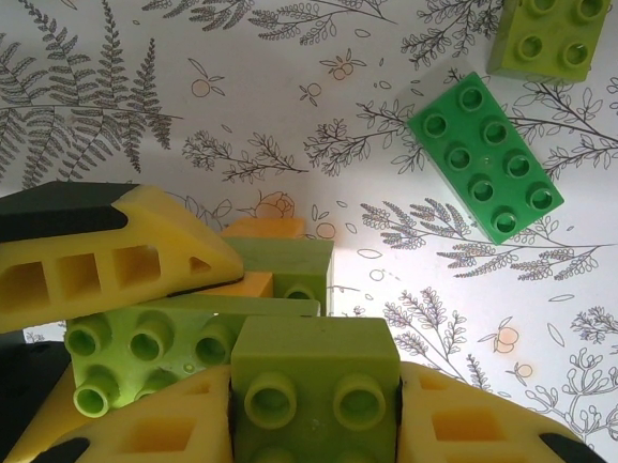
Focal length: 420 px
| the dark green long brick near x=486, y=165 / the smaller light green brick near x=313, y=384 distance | 0.12 meters. |
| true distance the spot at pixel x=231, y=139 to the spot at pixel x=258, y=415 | 0.14 meters. |
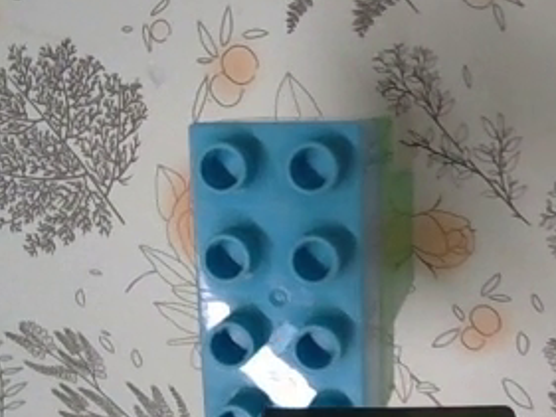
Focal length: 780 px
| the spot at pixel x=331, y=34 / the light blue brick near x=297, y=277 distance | 0.09 meters. |
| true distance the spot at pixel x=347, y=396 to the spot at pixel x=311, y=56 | 0.10 meters. |
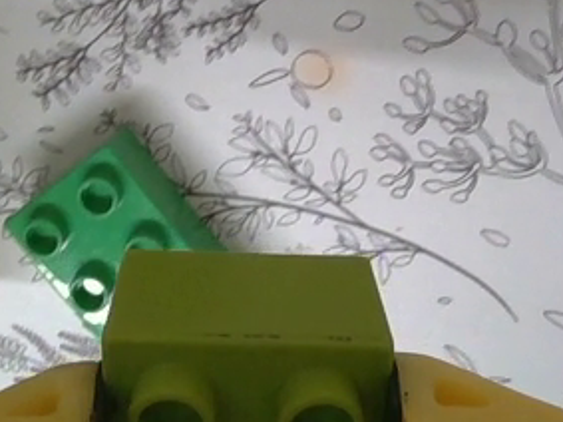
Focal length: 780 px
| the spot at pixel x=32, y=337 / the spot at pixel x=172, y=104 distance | 0.07 meters. |
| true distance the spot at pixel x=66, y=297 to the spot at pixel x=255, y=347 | 0.10 meters. |
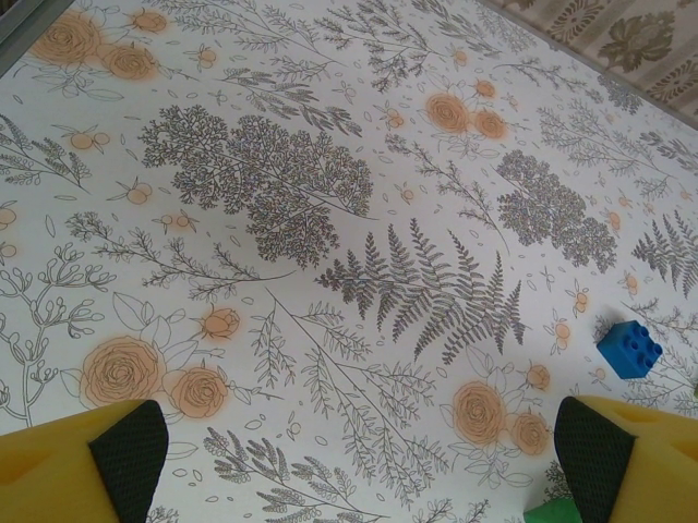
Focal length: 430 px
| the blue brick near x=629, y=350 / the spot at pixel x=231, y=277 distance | 0.29 meters. |
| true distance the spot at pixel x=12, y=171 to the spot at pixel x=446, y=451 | 0.30 meters. |
